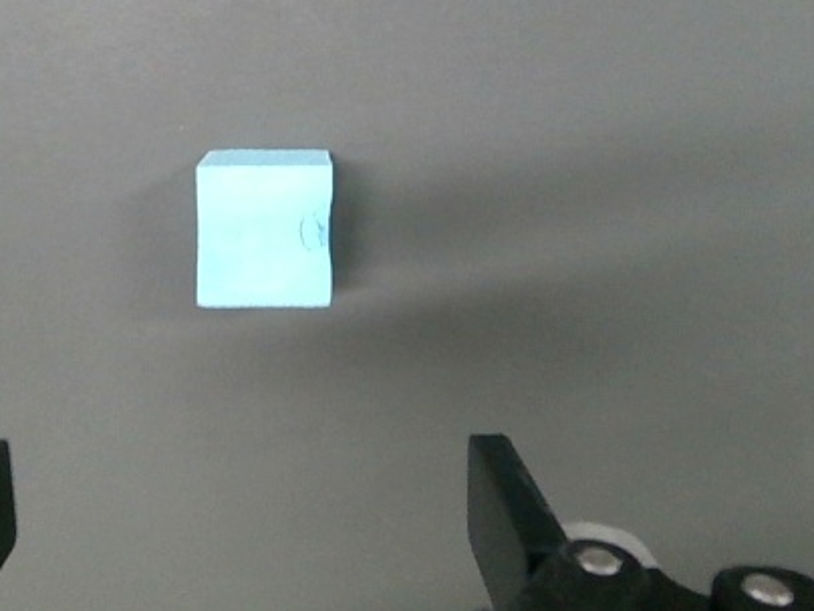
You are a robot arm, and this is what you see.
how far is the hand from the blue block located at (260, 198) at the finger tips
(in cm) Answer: 17.2
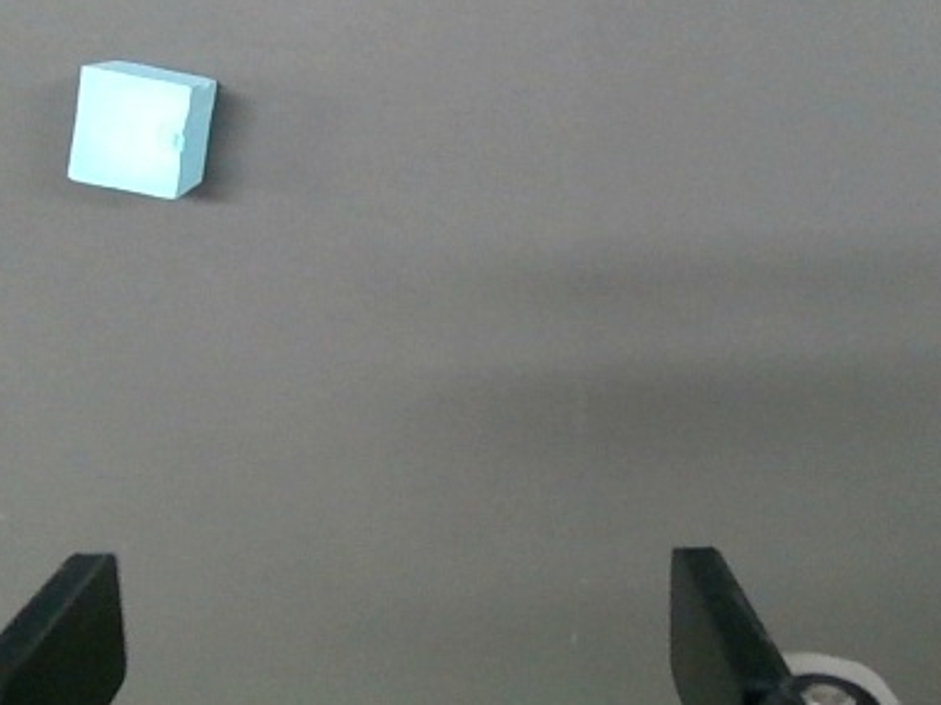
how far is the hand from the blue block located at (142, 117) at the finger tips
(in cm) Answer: 39.0
